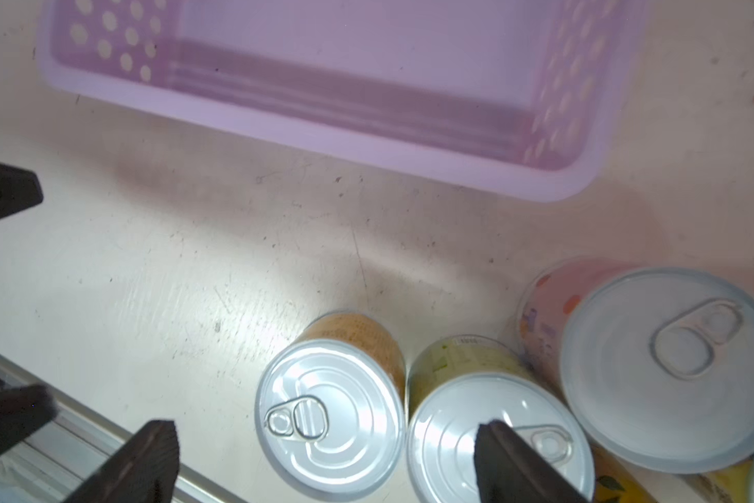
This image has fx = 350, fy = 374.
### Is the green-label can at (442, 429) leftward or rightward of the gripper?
Compared with the jaws, the green-label can at (442, 429) is off to the right.

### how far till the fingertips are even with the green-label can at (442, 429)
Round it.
The green-label can at (442, 429) lies ahead of the gripper tips, along the gripper axis, by 5 cm.

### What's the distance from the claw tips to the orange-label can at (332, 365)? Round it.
From the fingertips, the distance to the orange-label can at (332, 365) comes to 7 cm.

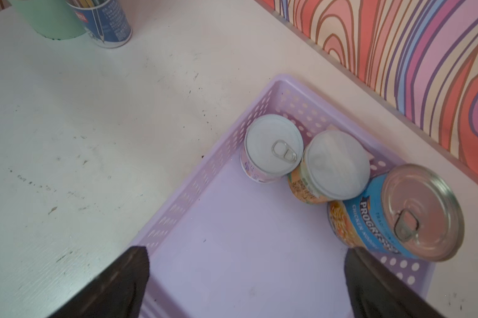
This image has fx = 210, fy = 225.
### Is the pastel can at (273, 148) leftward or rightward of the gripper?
Compared with the jaws, the pastel can at (273, 148) is off to the right.

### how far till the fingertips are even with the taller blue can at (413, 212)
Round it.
The taller blue can at (413, 212) lies ahead of the gripper tips, along the gripper axis, by 9 cm.

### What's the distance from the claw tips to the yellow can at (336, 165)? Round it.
From the fingertips, the distance to the yellow can at (336, 165) comes to 17 cm.

